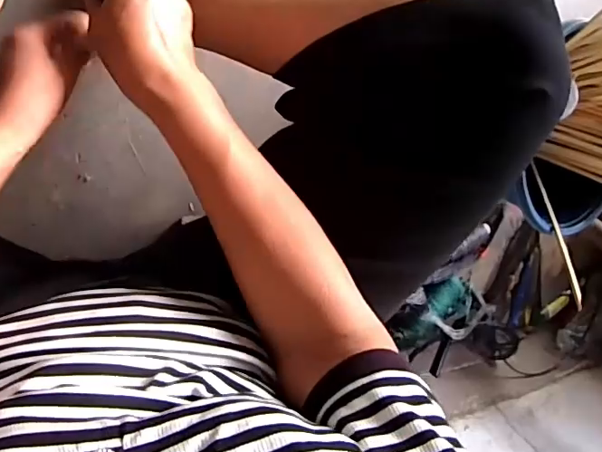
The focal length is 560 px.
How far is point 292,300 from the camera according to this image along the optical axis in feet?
1.147

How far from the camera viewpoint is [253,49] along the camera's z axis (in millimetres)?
481

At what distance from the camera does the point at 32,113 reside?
332mm

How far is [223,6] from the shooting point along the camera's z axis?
0.486 meters

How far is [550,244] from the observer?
104.0 centimetres

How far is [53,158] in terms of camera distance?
612 millimetres

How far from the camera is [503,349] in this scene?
97.4cm
